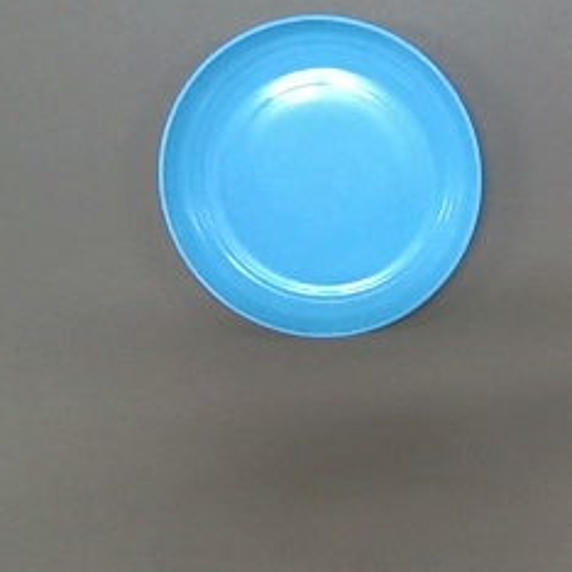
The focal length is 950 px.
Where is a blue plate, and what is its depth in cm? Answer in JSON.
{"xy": [323, 177], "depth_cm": 59.9}
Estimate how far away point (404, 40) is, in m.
0.59
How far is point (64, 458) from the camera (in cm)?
63.8
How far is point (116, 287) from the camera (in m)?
0.62
